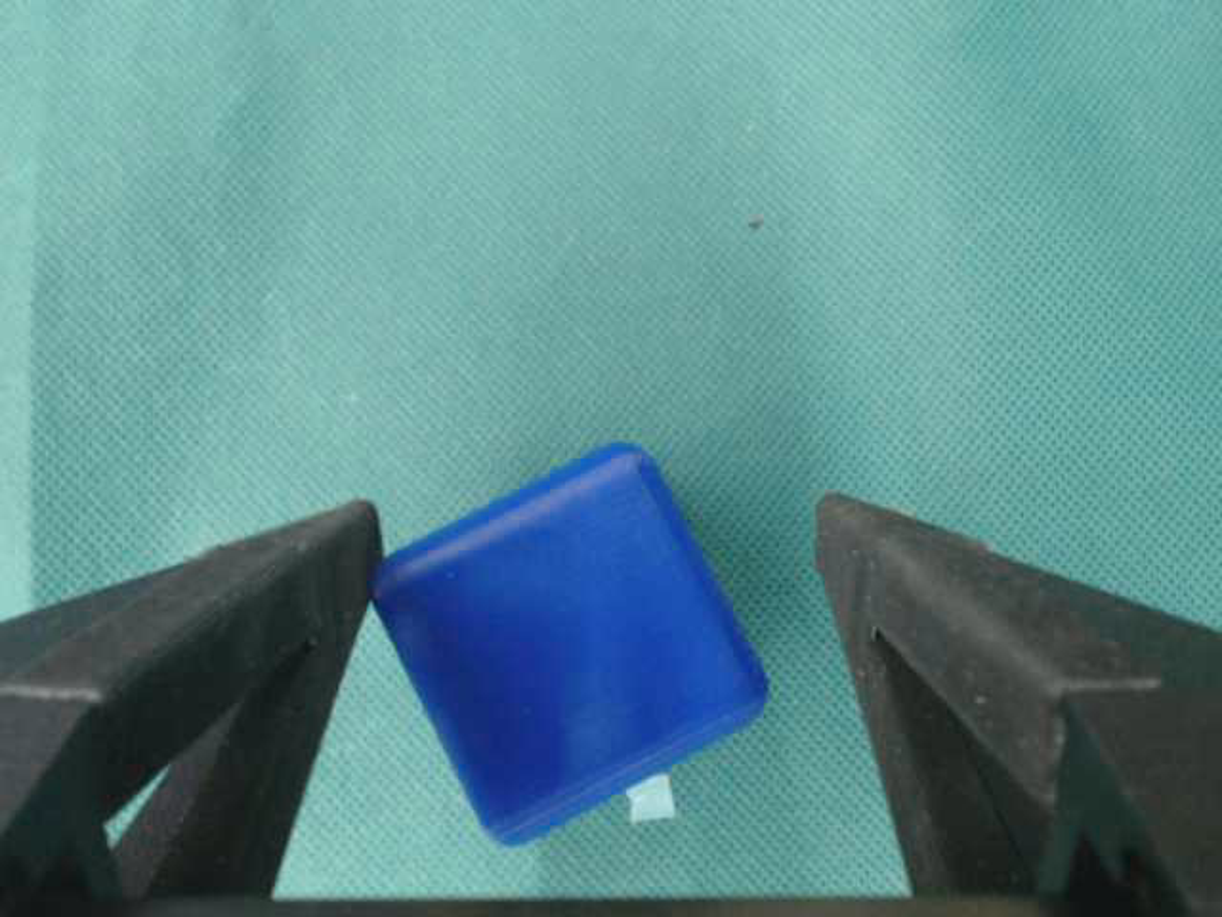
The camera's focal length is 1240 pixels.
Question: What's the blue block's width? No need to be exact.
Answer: 38 mm

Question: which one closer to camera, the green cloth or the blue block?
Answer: the blue block

